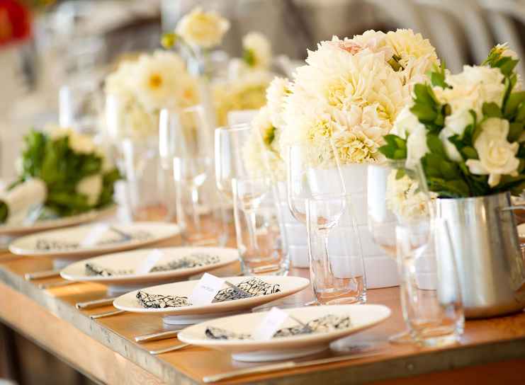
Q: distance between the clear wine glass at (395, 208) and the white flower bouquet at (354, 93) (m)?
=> 0.33 m.
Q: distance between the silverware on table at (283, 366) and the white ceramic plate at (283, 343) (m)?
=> 0.03 m.
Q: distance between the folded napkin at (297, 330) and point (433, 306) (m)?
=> 0.17 m.
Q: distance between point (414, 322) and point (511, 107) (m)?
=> 0.30 m.
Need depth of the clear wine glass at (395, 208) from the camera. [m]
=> 1.83 m.
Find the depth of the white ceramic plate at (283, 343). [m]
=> 1.74 m.
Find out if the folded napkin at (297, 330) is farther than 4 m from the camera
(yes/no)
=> No.
